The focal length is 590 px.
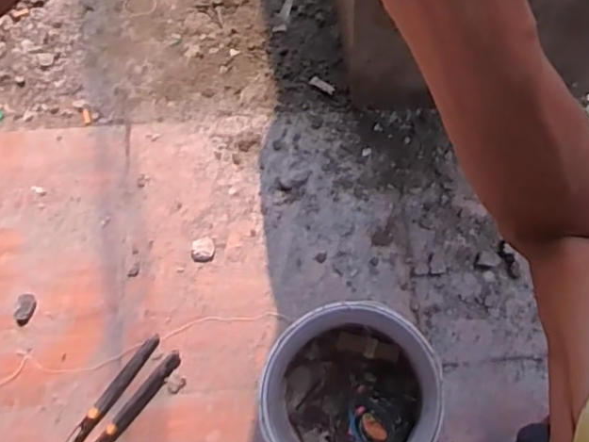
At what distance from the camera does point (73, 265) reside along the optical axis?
2.849ft

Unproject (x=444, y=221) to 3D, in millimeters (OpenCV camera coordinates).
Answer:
(218, 0, 844)

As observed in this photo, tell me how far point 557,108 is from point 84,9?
84.1 centimetres

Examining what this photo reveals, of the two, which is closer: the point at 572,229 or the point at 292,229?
the point at 572,229

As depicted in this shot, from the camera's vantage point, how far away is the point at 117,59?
0.940 m

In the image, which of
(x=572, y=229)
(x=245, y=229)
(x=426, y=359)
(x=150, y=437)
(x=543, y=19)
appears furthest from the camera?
(x=245, y=229)

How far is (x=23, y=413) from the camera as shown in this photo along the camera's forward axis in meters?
0.810

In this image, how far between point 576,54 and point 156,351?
700mm

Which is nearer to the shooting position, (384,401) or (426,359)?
(426,359)

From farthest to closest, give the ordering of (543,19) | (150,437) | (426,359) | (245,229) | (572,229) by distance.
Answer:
(245,229) > (150,437) > (543,19) > (426,359) > (572,229)

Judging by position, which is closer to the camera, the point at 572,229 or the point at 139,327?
the point at 572,229

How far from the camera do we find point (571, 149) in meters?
0.311

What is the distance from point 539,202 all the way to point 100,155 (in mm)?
721

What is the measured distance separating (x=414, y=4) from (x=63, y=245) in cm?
74.6

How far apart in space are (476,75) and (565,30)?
1.815ft

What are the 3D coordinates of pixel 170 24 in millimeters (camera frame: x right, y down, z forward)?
(-193, -310, 944)

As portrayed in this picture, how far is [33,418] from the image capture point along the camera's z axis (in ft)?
2.649

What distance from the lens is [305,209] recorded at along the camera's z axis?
868 mm

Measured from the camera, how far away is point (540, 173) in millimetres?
326

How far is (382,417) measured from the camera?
70.7cm

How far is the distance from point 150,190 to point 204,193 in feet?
0.258

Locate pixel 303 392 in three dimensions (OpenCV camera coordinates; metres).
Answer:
(0.014, 0.220, 0.779)

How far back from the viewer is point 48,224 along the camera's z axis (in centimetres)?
88.8
